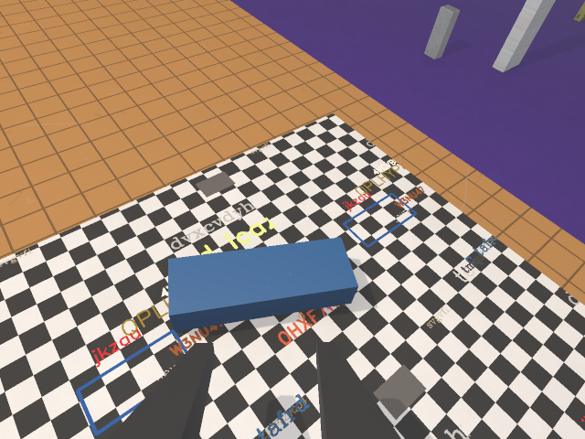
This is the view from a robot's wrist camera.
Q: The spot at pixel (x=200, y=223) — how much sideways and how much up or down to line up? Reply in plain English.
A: About 4 centimeters left and 1 centimeter up.
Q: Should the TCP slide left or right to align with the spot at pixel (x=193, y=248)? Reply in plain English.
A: Left for the spot at pixel (x=193, y=248).
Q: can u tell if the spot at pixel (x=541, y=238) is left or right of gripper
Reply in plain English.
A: Right, that's it.
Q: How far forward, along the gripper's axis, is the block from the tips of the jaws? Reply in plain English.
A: Around 5 centimeters to go.
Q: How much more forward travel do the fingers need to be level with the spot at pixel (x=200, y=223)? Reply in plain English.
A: Estimated 10 centimeters.
